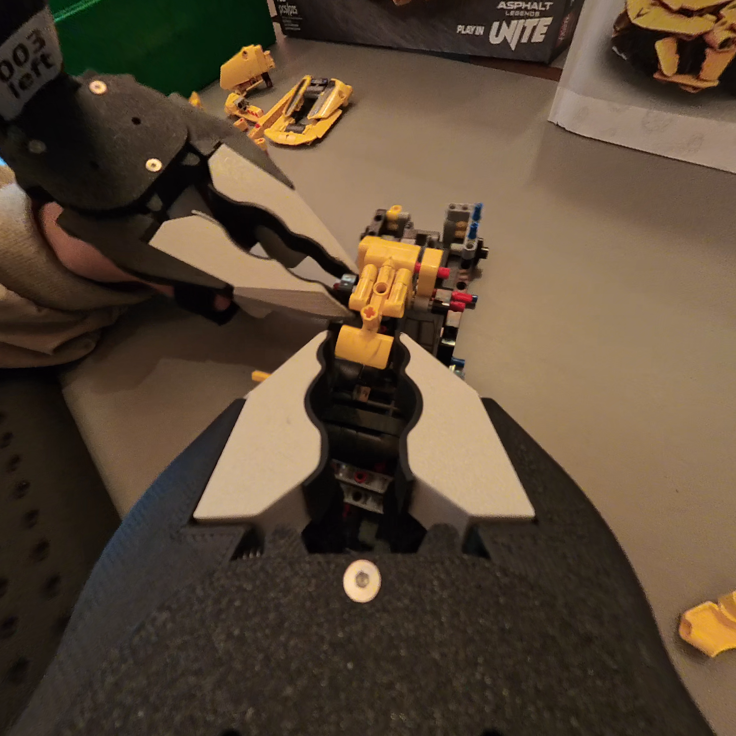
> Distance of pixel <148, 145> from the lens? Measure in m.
Somewhere near 0.143 metres.
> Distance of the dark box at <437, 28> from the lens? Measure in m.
Somewhere near 0.333 metres.
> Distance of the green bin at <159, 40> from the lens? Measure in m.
Somewhere near 0.366 metres.
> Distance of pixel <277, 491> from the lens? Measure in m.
Somewhere near 0.067 metres.
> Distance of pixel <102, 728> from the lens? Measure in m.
Somewhere near 0.037 metres.
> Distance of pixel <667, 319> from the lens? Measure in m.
Somewhere near 0.178 metres.
